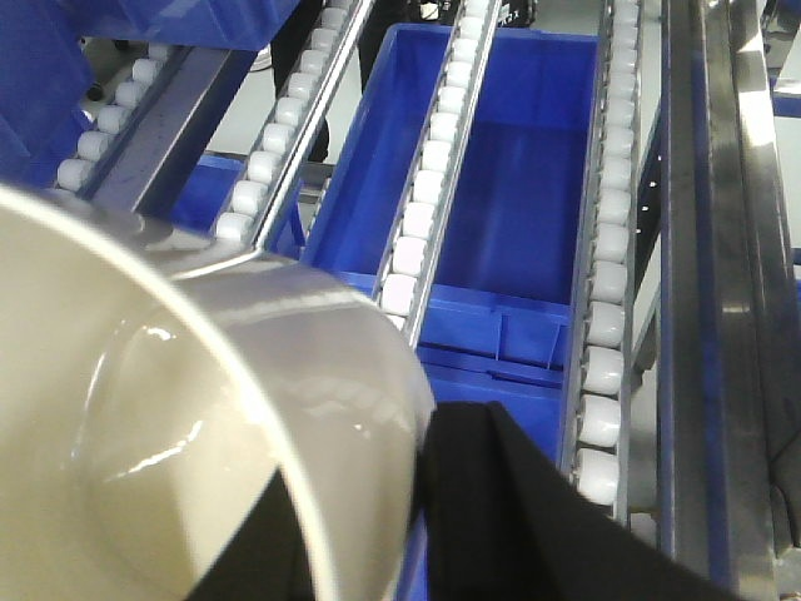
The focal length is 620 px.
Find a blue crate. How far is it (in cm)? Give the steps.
Pixel: (215, 24)
Opposite edges: (73, 25), (280, 25)
Apparent size = 280 - 73 = 207 px
True size ≈ 17.1 cm
Distance = focal length * true size / apparent size = 620 * 17.1 / 207 = 51.2 cm
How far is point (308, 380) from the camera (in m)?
0.08
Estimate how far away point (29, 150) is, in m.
0.54
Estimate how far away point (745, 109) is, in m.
0.52
